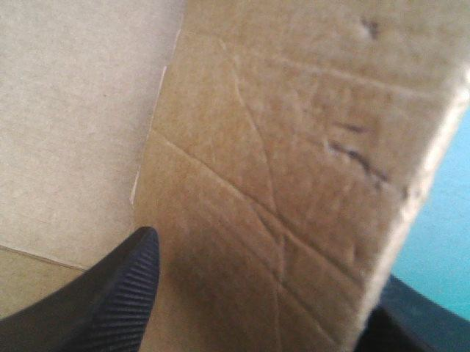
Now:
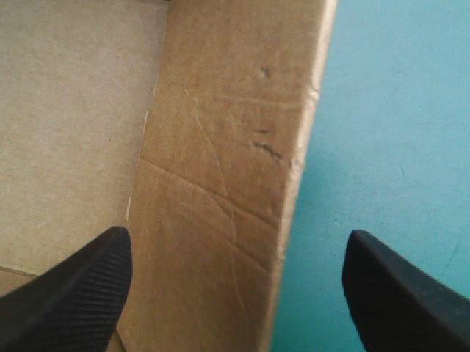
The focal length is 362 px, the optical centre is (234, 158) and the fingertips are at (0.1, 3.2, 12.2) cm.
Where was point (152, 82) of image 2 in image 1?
[166, 23]
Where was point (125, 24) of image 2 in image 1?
out of view
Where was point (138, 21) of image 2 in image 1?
out of view
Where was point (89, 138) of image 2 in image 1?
[79, 91]
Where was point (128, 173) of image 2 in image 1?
[127, 140]
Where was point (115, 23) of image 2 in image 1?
out of view
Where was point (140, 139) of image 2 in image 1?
[149, 102]
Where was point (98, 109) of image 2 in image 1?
[90, 53]
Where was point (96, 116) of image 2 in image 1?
[88, 62]
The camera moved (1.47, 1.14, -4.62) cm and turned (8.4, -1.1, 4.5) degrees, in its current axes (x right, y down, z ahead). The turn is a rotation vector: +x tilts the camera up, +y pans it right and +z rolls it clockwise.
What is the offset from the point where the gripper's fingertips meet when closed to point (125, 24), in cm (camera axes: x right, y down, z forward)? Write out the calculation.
Match in image 1: out of view, so can't triangulate
Depth ≈ 19.3 cm
Right of the camera = (x − centre x) × depth / focal length = (125 − 234) × 19.3 / 362 = -5.8 cm
Down from the camera = (y − centre y) × depth / focal length = (24 − 158) × 19.3 / 362 = -7.1 cm
Offset = (right, down, depth) − fingertips = (-5.8, -7.1, 19.3) − (0.1, 3.2, 12.2) = (-5.9, -10.3, 7.1) cm
If I closed now, would that point be between the fingertips? no
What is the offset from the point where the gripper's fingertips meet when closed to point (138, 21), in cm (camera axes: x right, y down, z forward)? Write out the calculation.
Match in image 1: out of view, so can't triangulate
Depth ≈ 19.3 cm
Right of the camera = (x − centre x) × depth / focal length = (138 − 234) × 19.3 / 362 = -5.1 cm
Down from the camera = (y − centre y) × depth / focal length = (21 − 158) × 19.3 / 362 = -7.3 cm
Offset = (right, down, depth) − fingertips = (-5.1, -7.3, 19.3) − (0.1, 3.2, 12.2) = (-5.2, -10.5, 7.1) cm
If I closed now, would that point be between the fingertips? no
